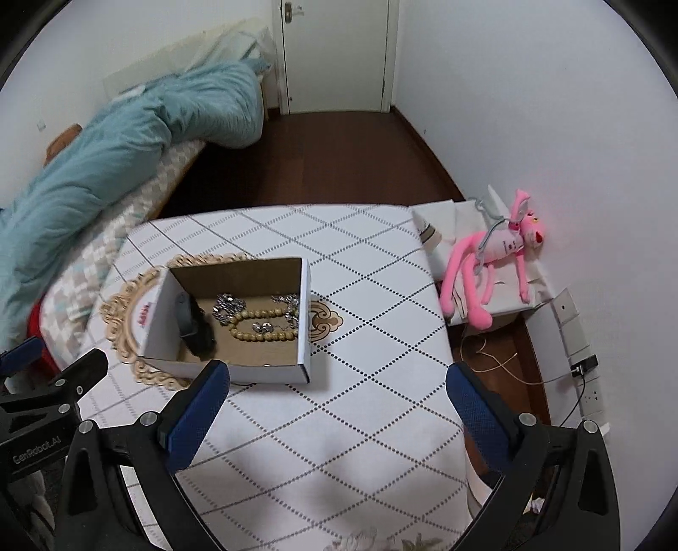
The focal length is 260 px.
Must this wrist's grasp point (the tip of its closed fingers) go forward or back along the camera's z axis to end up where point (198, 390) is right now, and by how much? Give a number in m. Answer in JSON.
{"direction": "back", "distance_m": 0.048}

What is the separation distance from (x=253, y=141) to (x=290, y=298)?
4.088 ft

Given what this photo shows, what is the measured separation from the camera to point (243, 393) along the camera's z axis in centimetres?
26.6

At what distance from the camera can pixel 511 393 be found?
0.650 m

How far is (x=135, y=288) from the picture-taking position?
0.343 meters

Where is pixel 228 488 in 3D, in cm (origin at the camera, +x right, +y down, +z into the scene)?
(-11.7, 21.6, 20.1)

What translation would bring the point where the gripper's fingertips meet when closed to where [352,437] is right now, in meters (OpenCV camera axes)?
(0.015, 0.119, 0.112)

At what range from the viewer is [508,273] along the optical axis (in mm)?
670

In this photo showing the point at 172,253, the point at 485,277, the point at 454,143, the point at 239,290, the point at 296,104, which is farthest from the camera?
the point at 296,104

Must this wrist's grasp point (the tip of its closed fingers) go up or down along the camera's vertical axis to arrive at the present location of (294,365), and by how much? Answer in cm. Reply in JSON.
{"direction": "down", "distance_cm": 3.0}

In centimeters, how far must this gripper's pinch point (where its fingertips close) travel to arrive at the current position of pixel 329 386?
16.1

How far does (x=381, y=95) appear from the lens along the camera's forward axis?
68.74 inches

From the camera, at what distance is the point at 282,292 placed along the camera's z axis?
0.329 metres

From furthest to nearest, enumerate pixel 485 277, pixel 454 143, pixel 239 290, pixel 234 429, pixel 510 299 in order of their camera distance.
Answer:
pixel 454 143, pixel 485 277, pixel 510 299, pixel 239 290, pixel 234 429

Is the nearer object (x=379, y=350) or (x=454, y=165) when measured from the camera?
(x=379, y=350)

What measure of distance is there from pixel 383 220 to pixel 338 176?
3.150 feet

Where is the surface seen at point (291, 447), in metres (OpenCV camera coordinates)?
(-0.048, 0.166, 0.235)

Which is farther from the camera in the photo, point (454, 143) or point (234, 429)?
point (454, 143)

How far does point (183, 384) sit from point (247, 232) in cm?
25.3

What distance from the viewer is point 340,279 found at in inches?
13.86

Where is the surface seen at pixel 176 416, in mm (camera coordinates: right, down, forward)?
(-52, 42, 66)

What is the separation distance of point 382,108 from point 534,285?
78.50 inches

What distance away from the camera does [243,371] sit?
22.5cm

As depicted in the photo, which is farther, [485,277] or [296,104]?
[296,104]

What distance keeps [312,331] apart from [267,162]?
4.463 ft

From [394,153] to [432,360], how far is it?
58.53 inches

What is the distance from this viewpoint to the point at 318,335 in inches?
12.12
